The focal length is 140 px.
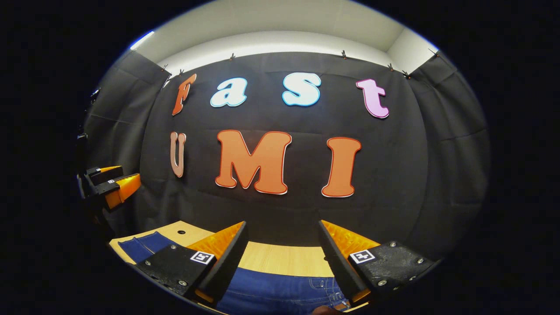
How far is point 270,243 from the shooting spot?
629 millimetres

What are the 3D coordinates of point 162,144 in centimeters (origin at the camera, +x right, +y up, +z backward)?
(-75.1, 11.7, -64.5)

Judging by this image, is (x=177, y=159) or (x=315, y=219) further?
(x=177, y=159)

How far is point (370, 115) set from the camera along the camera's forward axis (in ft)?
1.726

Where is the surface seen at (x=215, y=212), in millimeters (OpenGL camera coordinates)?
(-349, -313, -636)

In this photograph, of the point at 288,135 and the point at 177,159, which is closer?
the point at 288,135

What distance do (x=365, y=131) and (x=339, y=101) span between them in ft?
0.615

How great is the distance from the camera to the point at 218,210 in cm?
63.0

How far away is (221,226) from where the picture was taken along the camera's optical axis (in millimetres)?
646

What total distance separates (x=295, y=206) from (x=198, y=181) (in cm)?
50.3

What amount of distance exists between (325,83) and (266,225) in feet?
2.694

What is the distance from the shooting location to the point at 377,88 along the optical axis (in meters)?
0.525

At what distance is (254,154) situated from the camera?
57.0 centimetres

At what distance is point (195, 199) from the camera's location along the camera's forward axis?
2.127 feet

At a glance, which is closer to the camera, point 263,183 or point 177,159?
point 263,183

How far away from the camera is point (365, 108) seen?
0.528 m

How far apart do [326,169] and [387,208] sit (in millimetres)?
439

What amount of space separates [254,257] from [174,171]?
687 mm

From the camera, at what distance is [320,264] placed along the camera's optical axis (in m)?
0.453

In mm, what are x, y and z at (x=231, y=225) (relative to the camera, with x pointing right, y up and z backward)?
(-260, -387, -634)

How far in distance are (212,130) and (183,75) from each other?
25.76 inches
